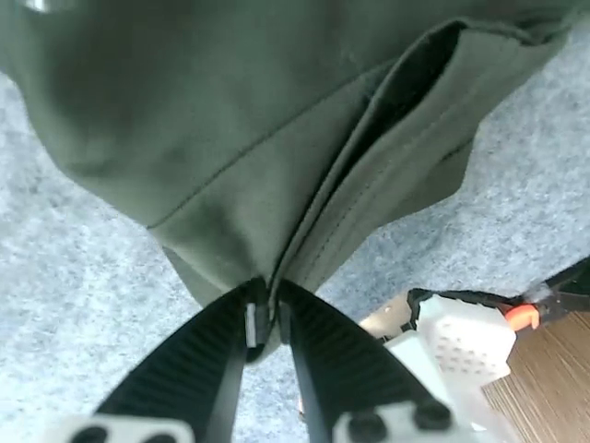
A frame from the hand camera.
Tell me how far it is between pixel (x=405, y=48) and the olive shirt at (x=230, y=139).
~60 mm
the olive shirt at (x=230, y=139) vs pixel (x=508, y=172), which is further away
Pixel (x=508, y=172)
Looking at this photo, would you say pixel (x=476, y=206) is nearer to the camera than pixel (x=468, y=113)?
No
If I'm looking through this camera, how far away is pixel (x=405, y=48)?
~126 mm
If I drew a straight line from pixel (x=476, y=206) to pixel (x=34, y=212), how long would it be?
~176 mm
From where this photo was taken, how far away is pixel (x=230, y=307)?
~117 mm
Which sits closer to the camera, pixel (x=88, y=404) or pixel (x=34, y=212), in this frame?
Pixel (x=34, y=212)
